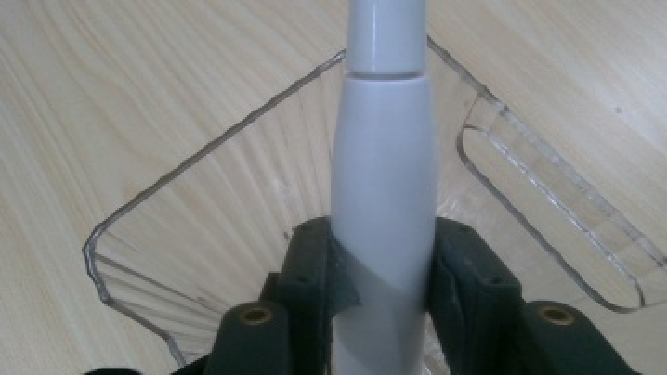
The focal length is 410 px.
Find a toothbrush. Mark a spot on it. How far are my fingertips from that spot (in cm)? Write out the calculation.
Where the fingertips would meet: at (374, 246), depth ≈ 11.2 cm
Toothbrush: at (383, 212), depth ≈ 8.3 cm
Forward = object depth - fingertip depth = 8.3 - 11.2 = -2.9 cm
Right of the fingertips ≈ -0.1 cm
Down from the fingertips ≈ -0.9 cm
Distance = √(forward² + right² + down²) = √((-2.9)² + (-0.1)² + (-0.9)²) = 3.0 cm
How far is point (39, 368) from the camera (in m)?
0.182
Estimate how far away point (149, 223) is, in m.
0.205
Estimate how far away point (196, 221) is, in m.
0.205
